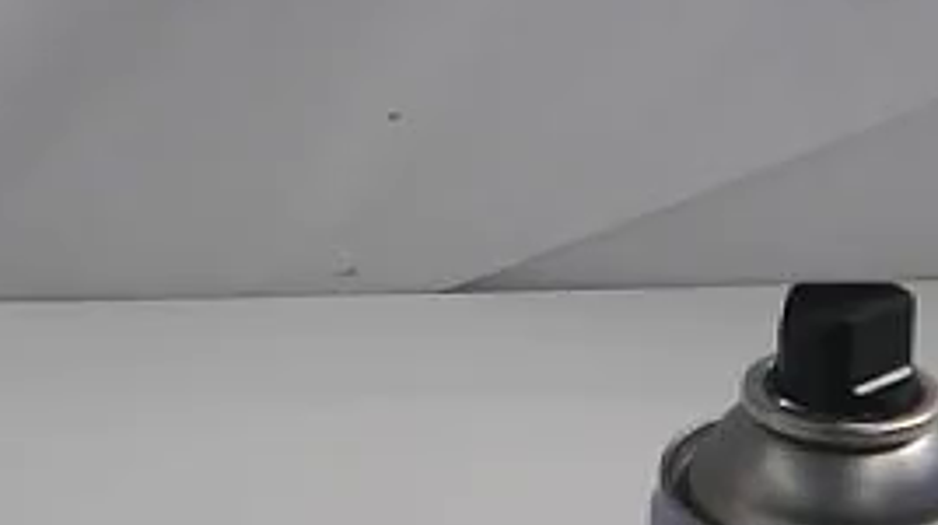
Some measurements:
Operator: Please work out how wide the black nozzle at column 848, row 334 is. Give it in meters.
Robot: 0.020 meters
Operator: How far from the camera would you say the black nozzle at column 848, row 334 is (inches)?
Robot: 10.5 inches
